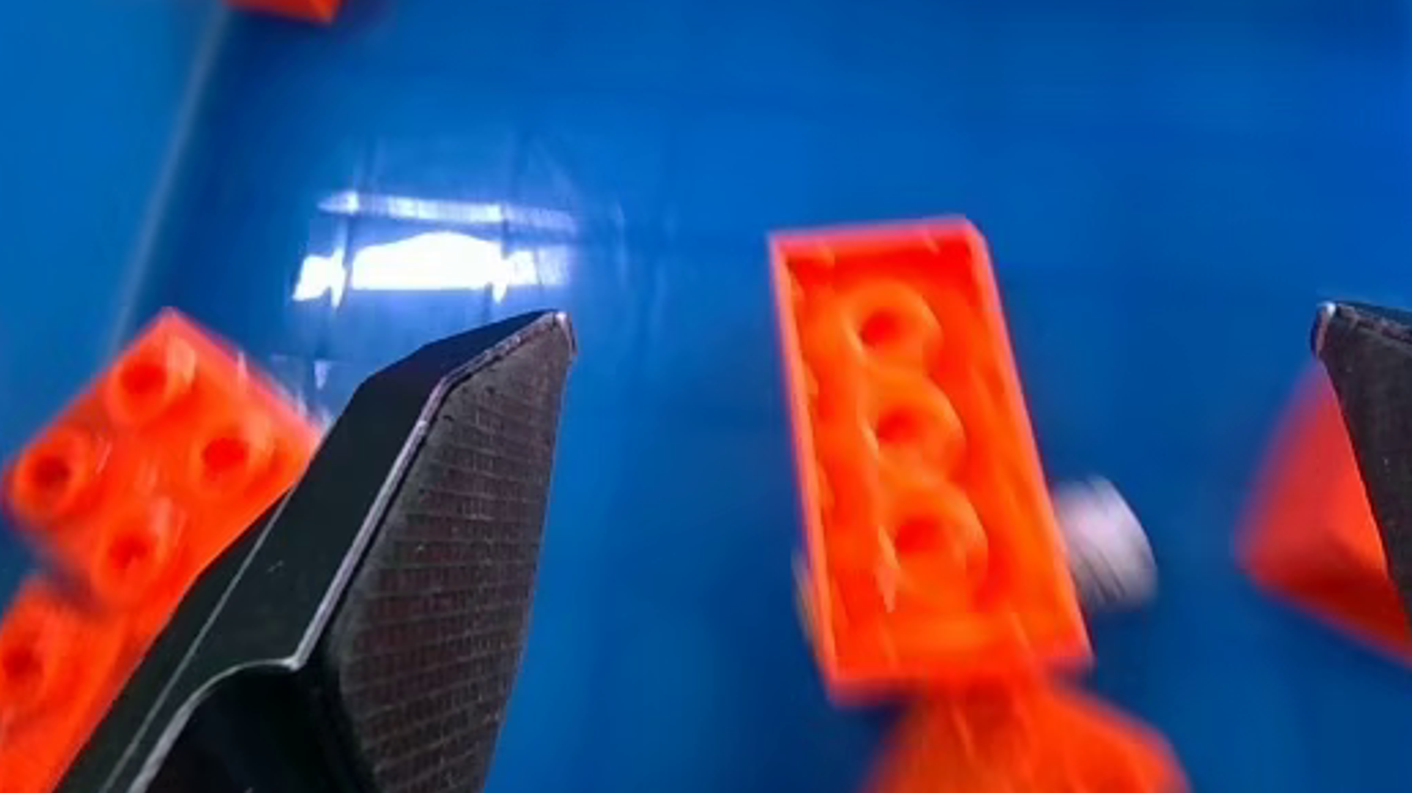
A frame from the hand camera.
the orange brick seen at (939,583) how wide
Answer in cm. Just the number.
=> 3.1
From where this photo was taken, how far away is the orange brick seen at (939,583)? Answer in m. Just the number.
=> 0.134
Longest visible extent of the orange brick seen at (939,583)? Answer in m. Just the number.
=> 0.061
